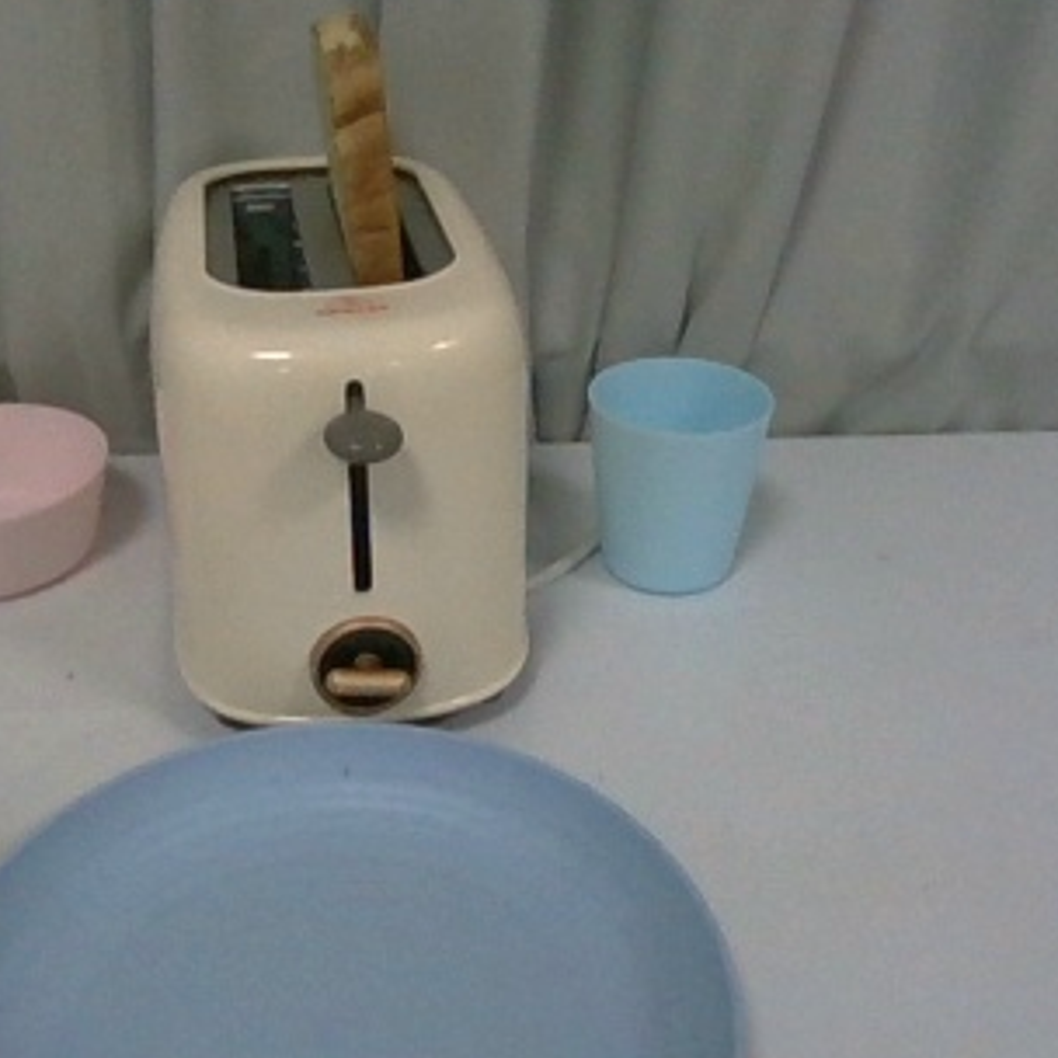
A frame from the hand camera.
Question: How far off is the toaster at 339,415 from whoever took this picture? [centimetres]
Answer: Somewhere near 45.1 centimetres.

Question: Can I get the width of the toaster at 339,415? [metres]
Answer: Something like 0.127 metres.

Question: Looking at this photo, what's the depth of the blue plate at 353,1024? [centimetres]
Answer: Somewhere near 40.5 centimetres.

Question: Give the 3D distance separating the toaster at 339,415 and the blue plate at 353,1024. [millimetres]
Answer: Roughly 188 millimetres in a straight line.

